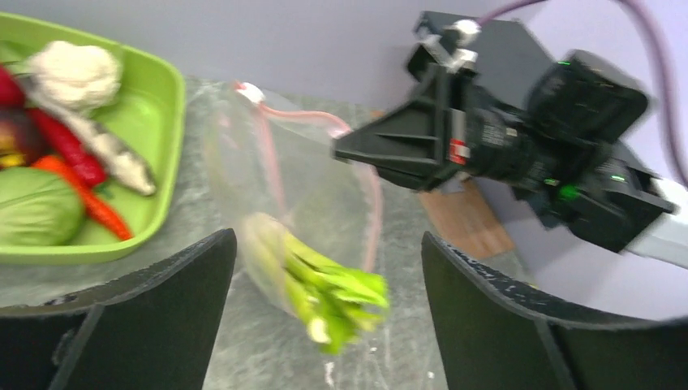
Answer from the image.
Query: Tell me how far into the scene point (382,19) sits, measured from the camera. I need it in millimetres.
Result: Looks like 719 mm.
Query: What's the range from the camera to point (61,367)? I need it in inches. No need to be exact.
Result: Roughly 2 in from the viewpoint.
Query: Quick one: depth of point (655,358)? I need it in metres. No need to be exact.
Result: Somewhere near 0.04 m.
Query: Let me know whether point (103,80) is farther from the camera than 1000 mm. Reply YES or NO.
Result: NO
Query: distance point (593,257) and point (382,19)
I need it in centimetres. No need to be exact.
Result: It's about 68 cm.
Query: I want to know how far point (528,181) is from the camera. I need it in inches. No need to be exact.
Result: Approximately 12 in.
